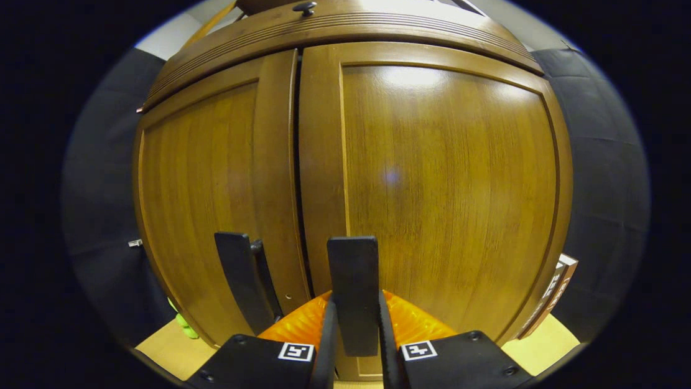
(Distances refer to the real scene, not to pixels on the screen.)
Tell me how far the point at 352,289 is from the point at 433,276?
76mm

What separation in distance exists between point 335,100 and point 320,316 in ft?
0.529

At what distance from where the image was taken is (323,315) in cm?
9.7

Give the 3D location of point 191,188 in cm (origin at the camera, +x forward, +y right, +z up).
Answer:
(15.2, -15.1, 0.9)

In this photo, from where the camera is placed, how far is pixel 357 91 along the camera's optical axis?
129 mm

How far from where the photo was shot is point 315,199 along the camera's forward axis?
0.137m

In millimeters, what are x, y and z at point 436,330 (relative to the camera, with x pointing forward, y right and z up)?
(66, 43, -73)

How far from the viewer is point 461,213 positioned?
0.132 meters

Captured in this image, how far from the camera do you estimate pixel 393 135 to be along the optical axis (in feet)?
0.428

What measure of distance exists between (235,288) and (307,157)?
0.123 m

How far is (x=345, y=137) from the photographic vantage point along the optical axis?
0.133 m

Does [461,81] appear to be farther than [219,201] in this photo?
No

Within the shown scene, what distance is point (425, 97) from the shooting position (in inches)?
4.88

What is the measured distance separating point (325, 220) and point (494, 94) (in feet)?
0.602

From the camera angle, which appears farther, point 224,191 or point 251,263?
point 224,191

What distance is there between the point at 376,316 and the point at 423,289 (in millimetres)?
61

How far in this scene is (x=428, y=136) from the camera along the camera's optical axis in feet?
0.419

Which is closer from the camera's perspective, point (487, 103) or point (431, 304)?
point (487, 103)

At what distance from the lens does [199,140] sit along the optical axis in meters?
0.146

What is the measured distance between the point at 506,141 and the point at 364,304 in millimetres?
176

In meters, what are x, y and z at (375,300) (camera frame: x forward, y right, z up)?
(0.106, 0.018, -0.074)
